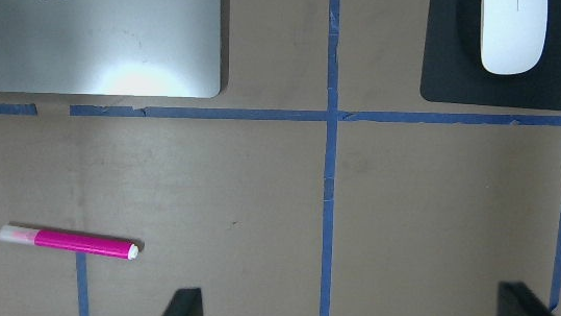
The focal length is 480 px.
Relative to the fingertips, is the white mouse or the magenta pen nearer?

the white mouse

